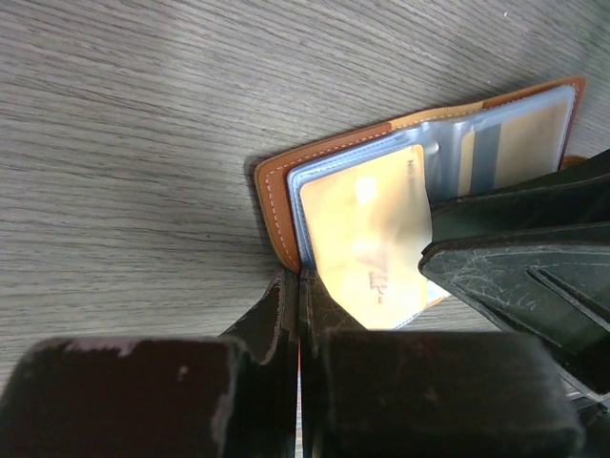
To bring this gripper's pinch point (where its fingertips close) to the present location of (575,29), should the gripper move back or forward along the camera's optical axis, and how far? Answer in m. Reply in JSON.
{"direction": "forward", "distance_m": 0.020}

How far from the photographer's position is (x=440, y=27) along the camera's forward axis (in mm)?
138

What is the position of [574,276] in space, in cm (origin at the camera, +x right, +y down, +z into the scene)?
(8.7, 1.5, 12.0)

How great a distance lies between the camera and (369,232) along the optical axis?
5.91 inches

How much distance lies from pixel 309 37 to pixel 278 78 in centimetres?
1.6

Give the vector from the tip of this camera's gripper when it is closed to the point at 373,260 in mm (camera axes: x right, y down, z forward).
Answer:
(31, -6, 7)

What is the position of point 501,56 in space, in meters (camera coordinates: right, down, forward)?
(0.083, -0.074, 0.157)

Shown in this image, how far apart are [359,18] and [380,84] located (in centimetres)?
2.3

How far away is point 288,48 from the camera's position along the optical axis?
11.7 centimetres

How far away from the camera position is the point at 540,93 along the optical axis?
6.38 inches

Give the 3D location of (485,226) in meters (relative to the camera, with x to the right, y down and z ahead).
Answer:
(0.076, -0.002, 0.158)

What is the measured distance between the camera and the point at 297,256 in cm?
14.4

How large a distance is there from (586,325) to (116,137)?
0.538ft

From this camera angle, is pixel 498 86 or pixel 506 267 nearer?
pixel 506 267

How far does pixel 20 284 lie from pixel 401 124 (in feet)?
0.457

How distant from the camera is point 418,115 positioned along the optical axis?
0.147 metres

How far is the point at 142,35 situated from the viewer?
0.099m

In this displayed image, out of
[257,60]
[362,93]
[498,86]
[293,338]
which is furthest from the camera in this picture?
[498,86]

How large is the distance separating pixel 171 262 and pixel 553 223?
150mm

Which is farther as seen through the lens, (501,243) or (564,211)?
(564,211)

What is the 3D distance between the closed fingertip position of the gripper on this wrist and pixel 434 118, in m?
0.084

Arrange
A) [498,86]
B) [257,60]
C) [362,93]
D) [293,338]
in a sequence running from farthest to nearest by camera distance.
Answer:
[498,86]
[362,93]
[257,60]
[293,338]

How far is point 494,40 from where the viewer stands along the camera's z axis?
0.497 feet

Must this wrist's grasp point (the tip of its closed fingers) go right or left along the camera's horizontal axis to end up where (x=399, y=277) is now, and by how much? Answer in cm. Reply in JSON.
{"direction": "right", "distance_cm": 4.5}

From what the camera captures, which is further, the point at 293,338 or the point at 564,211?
the point at 564,211

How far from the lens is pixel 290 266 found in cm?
14.5

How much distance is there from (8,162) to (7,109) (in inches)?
0.54
